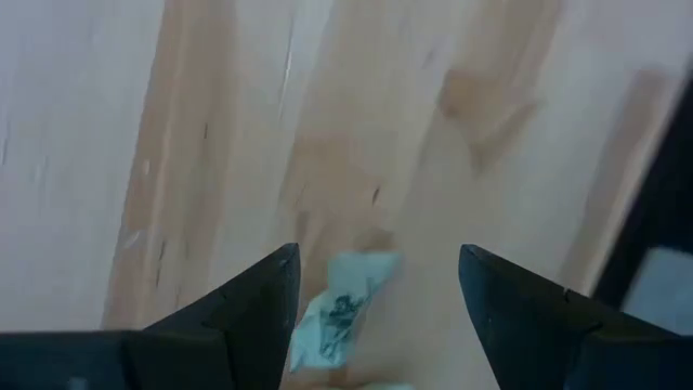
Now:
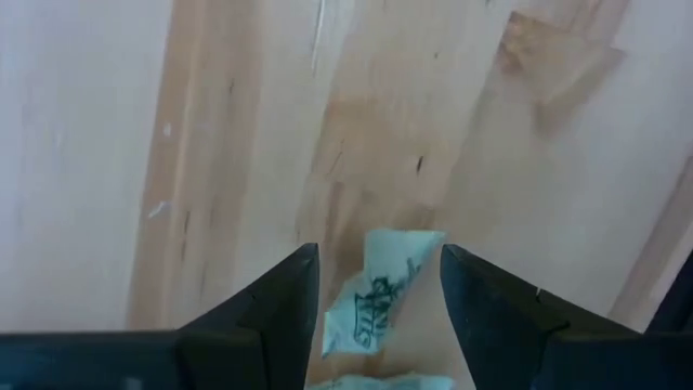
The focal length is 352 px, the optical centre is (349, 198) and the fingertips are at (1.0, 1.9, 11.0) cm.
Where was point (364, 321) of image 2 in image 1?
[328, 336]
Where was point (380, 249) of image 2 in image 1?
[342, 270]
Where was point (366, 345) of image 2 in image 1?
[331, 358]
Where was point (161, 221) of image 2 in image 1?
[138, 249]
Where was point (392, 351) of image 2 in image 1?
[355, 364]
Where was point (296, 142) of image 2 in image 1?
[265, 176]
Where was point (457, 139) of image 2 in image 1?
[407, 173]
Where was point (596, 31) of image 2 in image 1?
[517, 82]
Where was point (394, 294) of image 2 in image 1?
[355, 311]
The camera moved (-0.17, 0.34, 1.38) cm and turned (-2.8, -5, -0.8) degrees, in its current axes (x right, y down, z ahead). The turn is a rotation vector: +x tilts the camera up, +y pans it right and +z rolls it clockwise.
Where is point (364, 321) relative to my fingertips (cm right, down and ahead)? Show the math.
Match in image 1: (328, 336)
Lens distortion: small
With the camera's turn undone = (328, 336) rotated by (2.8, 5, 0.8) degrees = (357, 316)
Parallax in x = 357 - 364 = -7 px, too small to triangulate
Depth by eye ≈ 11.3 cm
Right of the camera = (x - centre x) * depth / focal length = (364 - 349) * 11.3 / 352 = 0.5 cm
Down from the camera = (y - centre y) * depth / focal length = (321 - 198) * 11.3 / 352 = 3.9 cm
Offset = (right, down, depth) - fingertips = (0.5, 3.9, 11.3) - (1.0, 1.9, 11.0) = (-0.5, 2.0, 0.3) cm
Would closing now pinch that exact spot? no
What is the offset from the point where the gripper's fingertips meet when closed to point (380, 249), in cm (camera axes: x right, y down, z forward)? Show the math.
Match in image 1: (342, 270)
Lens distortion: small
With the camera's turn undone = (342, 270) rotated by (2.8, 5, 0.8) degrees = (372, 252)
Parallax in x = 372 - 380 = -8 px, too small to triangulate
Depth by eye ≈ 11.3 cm
Right of the camera = (x - centre x) * depth / focal length = (380 - 349) * 11.3 / 352 = 1.0 cm
Down from the camera = (y - centre y) * depth / focal length = (249 - 198) * 11.3 / 352 = 1.6 cm
Offset = (right, down, depth) - fingertips = (1.0, 1.6, 11.3) - (1.0, 1.9, 11.0) = (0.0, -0.3, 0.3) cm
Would closing now pinch that exact spot? yes
